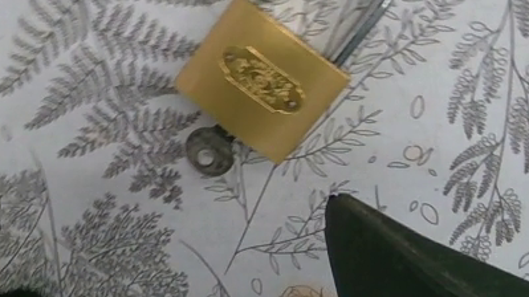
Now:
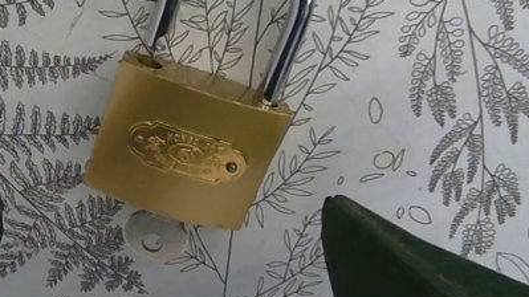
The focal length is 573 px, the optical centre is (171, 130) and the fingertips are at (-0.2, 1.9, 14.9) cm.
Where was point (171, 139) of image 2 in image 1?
[253, 65]
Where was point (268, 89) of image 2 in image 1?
[338, 58]
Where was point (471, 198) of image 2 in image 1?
[477, 212]
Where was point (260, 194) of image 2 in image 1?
[303, 149]
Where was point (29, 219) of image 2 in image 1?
[112, 113]
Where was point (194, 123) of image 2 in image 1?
[275, 59]
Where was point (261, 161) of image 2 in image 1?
[316, 111]
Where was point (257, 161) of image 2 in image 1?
[313, 109]
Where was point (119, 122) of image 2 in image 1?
[218, 42]
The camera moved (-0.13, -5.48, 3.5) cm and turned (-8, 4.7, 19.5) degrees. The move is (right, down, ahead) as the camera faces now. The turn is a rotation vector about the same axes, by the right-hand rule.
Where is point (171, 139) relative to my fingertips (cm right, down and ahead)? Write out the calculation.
Same point in image 1: (253, 65)
Lens distortion: small
With the camera's turn undone = (253, 65) rotated by (8, -4.7, -19.5) degrees = (167, -32)
Shift in y = -32 - 139 = -171 px
Pixels from centre = -32 - 130 = -162 px
Depth = (focal length * move down - pixels from centre * move ahead) / shift = (573 * (-5.48) - (-162) * 3.5) / (-171) = (-3140.04 - (-567)) / (-171) = -2573.04 / (-171) = 15.0 cm
Right of the camera = (x - centre x) * depth / focal length = (171 - 171) * 15.0 / 573 = 0.0 cm
Down from the camera = (y - centre y) * depth / focal length = (139 - 130) * 15.0 / 573 = 0.2 cm
From the fingertips = (right, down, depth) - fingertips = (0.0, 0.2, 15.0) - (-0.2, 1.9, 14.9) = (0.2, -1.7, 0.1) cm
Would closing now pinch that exact spot? maybe
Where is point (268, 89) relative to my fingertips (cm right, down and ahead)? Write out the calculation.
Same point in image 1: (338, 58)
Lens distortion: small
With the camera's turn undone = (338, 58) rotated by (8, -4.7, -19.5) degrees = (246, -67)
Shift in y = -67 - 89 = -156 px
Pixels from centre = -67 - 130 = -197 px
Depth = (focal length * move down - pixels from centre * move ahead) / shift = (573 * (-5.48) - (-197) * 3.5) / (-156) = (-3140.04 - (-689.5)) / (-156) = -2450.54 / (-156) = 15.7 cm
Right of the camera = (x - centre x) * depth / focal length = (268 - 171) * 15.7 / 573 = 2.7 cm
Down from the camera = (y - centre y) * depth / focal length = (89 - 130) * 15.7 / 573 = -1.1 cm
From the fingertips = (right, down, depth) - fingertips = (2.7, -1.1, 15.7) - (-0.2, 1.9, 14.9) = (2.9, -3.0, 0.8) cm
Would closing now pinch that exact spot? no
